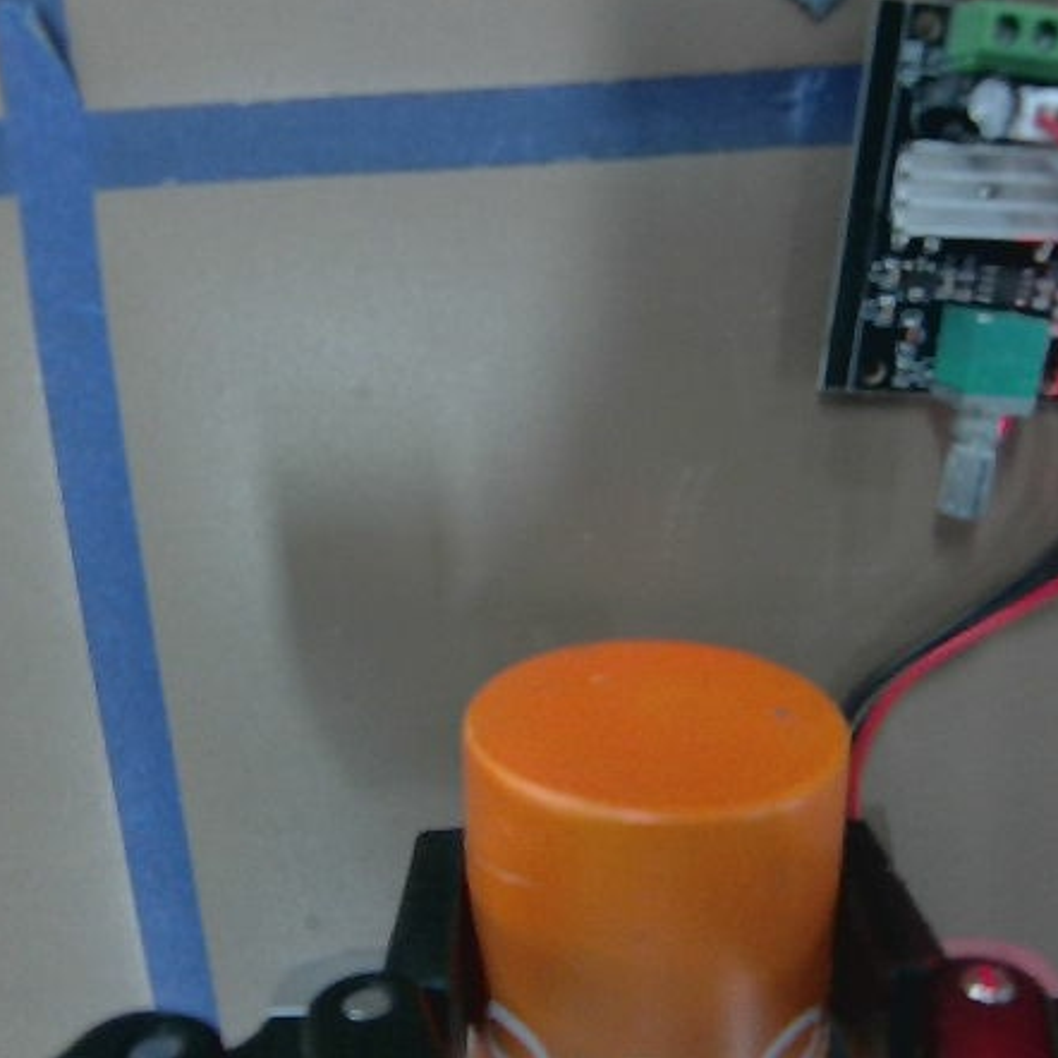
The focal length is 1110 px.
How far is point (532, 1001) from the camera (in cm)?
11.3
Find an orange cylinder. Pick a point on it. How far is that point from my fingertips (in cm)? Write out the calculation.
Where the fingertips would meet: pixel (638, 888), depth ≈ 16.0 cm
Orange cylinder: pixel (654, 783), depth ≈ 11.7 cm
Ahead = object depth - fingertip depth = 11.7 - 16.0 = -4.3 cm
Right of the fingertips ≈ -0.2 cm
Down from the fingertips ≈ -2.7 cm
Total distance = √(ahead² + right² + down²) = √((-4.3)² + (-0.2)² + (-2.7)²) = 5.1 cm
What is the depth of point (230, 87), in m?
0.146
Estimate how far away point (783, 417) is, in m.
0.158
